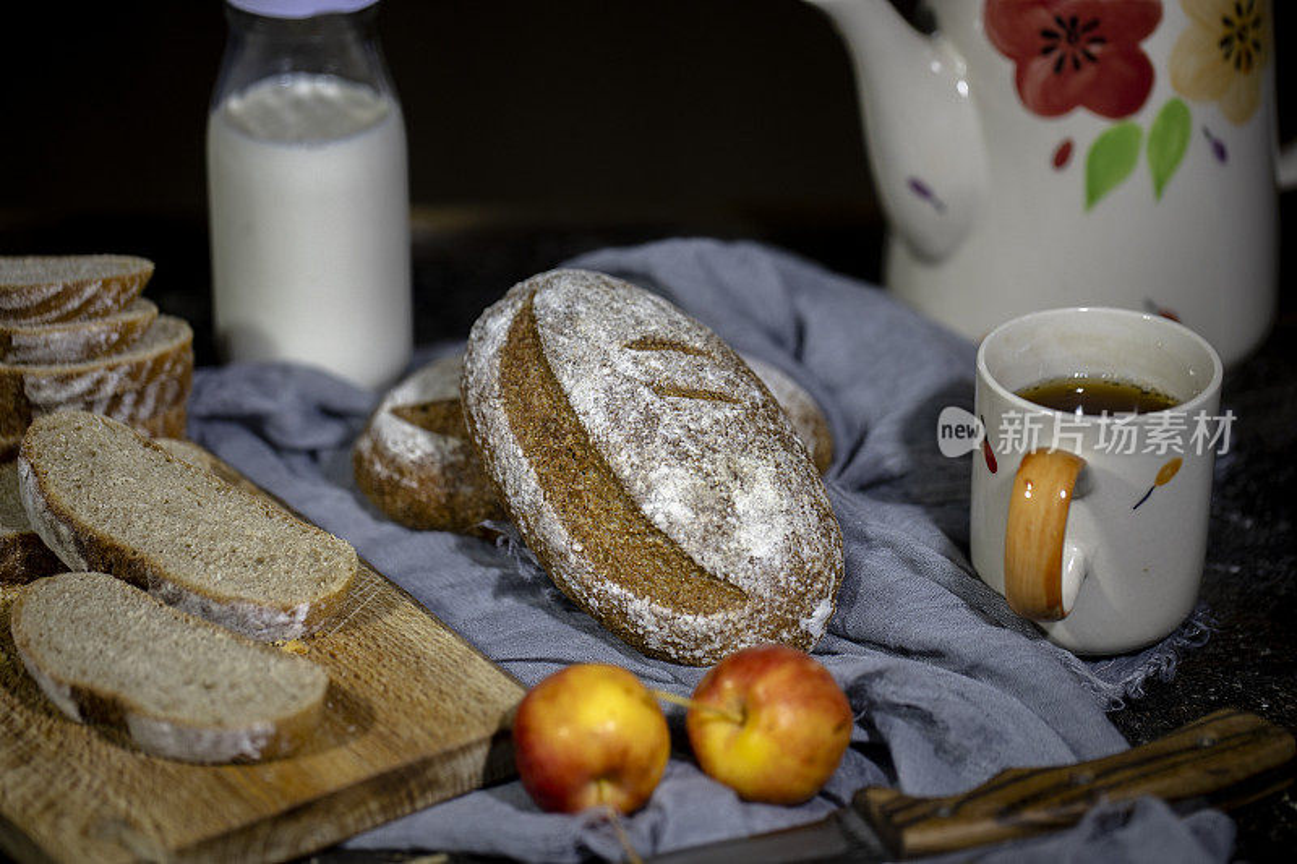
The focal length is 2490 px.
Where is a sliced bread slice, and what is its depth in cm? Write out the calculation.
Location: (177, 529)
Edges: (21, 454), (339, 603)
Size in pixels = √((339 - 21)² + (603 - 454)²) = 351 px
True size ≈ 10.8 cm
Depth = focal length · true size / size in pixels = 2490 · 10.8 / 351 = 76.6 cm
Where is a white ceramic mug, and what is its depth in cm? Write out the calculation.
Location: (1095, 477)
Edges: (1095, 652), (1098, 308)
Size in pixels = √((1098 - 1095)² + (652 - 308)²) = 344 px
True size ≈ 10.3 cm
Depth = focal length · true size / size in pixels = 2490 · 10.3 / 344 = 74.6 cm
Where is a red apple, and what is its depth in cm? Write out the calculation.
Location: (769, 723)
Edges: (694, 692), (842, 752)
Size in pixels = √((842 - 694)² + (752 - 692)²) = 160 px
True size ≈ 4.4 cm
Depth = focal length · true size / size in pixels = 2490 · 4.4 / 160 = 68.5 cm
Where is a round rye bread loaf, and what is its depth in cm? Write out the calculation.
Location: (649, 469)
Edges: (500, 303), (808, 647)
Size in pixels = √((808 - 500)² + (647 - 303)²) = 462 px
True size ≈ 14.0 cm
Depth = focal length · true size / size in pixels = 2490 · 14.0 / 462 = 75.5 cm
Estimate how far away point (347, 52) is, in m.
0.909
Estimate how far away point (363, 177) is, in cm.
90.5
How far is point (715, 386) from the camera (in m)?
0.774
